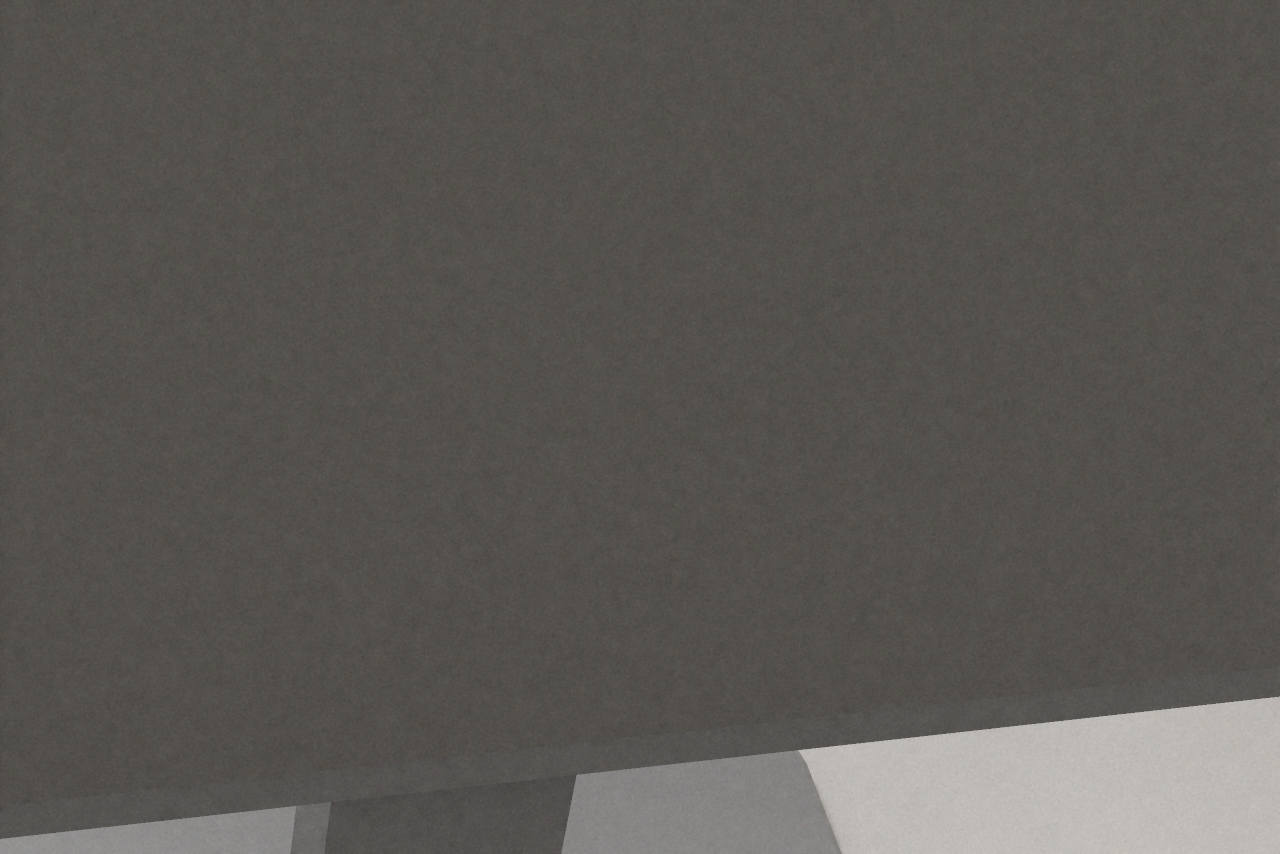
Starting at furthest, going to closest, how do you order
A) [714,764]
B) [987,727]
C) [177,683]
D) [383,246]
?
[714,764] → [987,727] → [177,683] → [383,246]

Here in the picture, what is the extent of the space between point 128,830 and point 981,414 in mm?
245

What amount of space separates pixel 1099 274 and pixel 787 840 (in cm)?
22.0

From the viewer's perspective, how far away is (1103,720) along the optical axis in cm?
101.8

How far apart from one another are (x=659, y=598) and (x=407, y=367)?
0.309ft

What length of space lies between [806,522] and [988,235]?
8.0 cm

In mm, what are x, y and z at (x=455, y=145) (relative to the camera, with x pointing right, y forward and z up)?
(-33, 723, 51)

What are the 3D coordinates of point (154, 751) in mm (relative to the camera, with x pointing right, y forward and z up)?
(-99, 816, -66)

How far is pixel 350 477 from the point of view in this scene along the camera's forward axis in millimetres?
775

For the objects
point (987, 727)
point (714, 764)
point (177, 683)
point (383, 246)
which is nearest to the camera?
point (383, 246)

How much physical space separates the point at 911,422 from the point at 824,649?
67mm

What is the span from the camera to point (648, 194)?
74.4cm

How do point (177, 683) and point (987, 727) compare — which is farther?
point (987, 727)

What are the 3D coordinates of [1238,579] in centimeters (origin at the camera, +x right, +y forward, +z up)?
(13.1, 87.1, -3.3)

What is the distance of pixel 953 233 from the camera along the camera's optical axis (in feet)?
2.53

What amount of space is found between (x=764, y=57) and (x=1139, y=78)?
0.08 m

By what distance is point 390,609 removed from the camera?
0.81 metres

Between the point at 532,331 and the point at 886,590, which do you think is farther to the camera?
the point at 886,590

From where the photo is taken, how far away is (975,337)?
0.80 m

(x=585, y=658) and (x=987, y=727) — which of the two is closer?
(x=585, y=658)

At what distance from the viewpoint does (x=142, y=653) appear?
2.608ft

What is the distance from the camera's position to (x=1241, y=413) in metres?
0.83

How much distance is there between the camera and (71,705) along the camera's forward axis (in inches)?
31.50
